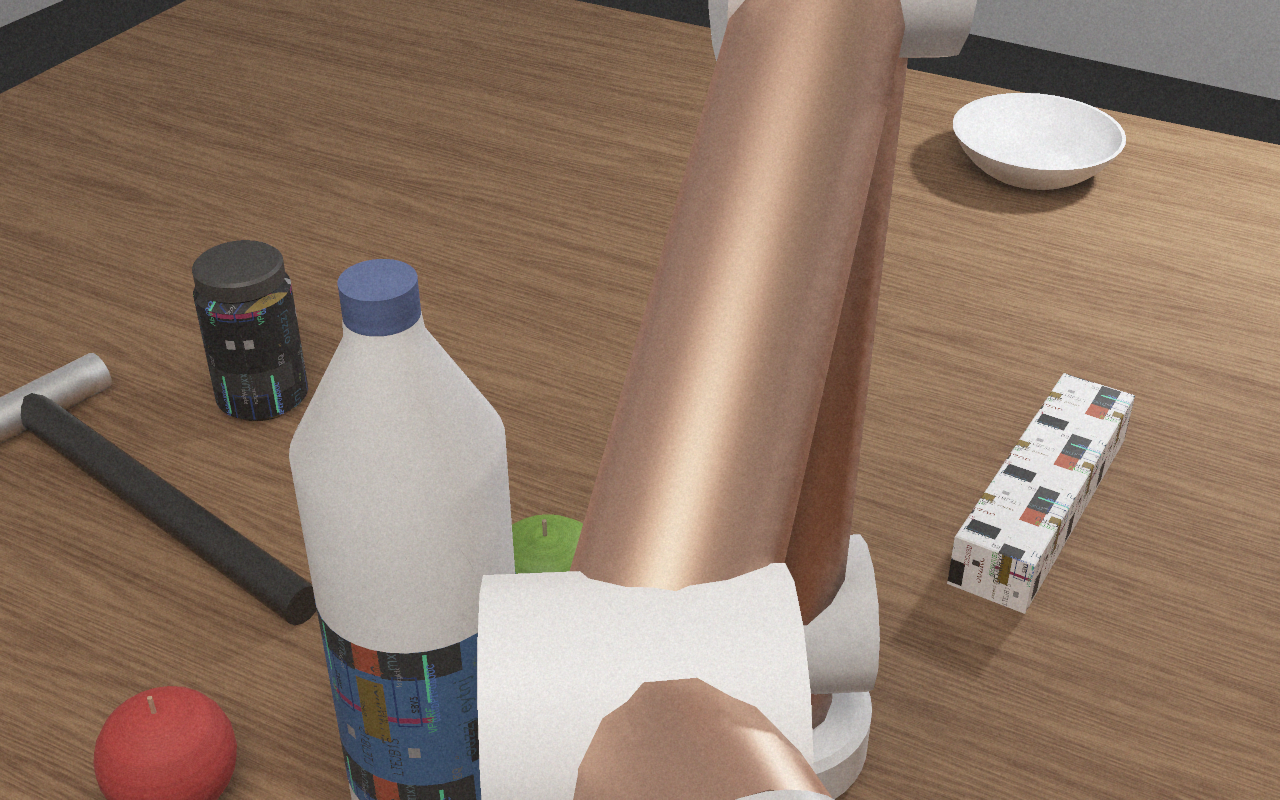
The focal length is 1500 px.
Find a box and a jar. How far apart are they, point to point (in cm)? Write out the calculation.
Box: at (1040, 493), depth: about 88.8 cm
Jar: at (249, 330), depth: about 95.9 cm
Gap across the image: about 49.6 cm
Depth gap = 95.9 - 88.8 = 7.1 cm
Total distance = sqrt(gap across the image^2 + depth gap^2) = sqrt(49.6^2 + 7.1^2) = 50.1 cm
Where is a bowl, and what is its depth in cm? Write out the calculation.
Position in the image: (1038, 139)
Opposite edges: (959, 141), (1125, 141)
Span in pixels = 1125 - 959 = 166 px
Physical span: about 13.6 cm
Depth = focal length * physical span / span in pixels = 1500 * 13.6 / 166 = 122.9 cm
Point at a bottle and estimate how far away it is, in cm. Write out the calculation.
Position in the image: (401, 540)
Opposite edges: (304, 538), (511, 523)
Span in pixels = sqrt((511 - 304)^2 + (538 - 523)^2) = 208 px
Physical span: about 8.5 cm
Depth = focal length * physical span / span in pixels = 1500 * 8.5 / 208 = 61.3 cm
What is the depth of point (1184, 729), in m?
0.793
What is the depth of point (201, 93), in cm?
141.4
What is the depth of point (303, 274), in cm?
115.7
